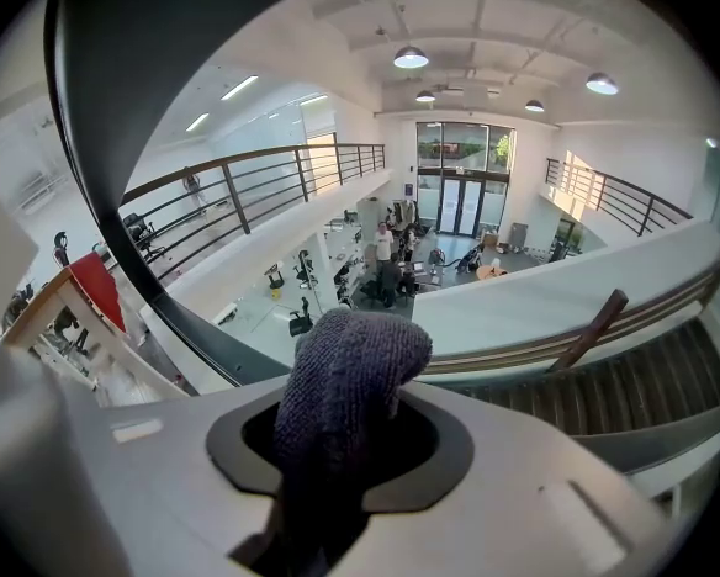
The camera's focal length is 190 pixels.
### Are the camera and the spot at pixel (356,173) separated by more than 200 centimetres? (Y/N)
Y

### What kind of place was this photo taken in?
It was taken inside a bright, white-walled building with an open upper level overlooking a work area.

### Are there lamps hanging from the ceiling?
Yes, several dome-shaped lamps hang from the ceiling.

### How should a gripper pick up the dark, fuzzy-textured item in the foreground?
Close gently around its soft, fuzzy part and lift it slowly so that it doesn't snag on the opening around it.

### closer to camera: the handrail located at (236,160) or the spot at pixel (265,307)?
handrail located at (236,160)

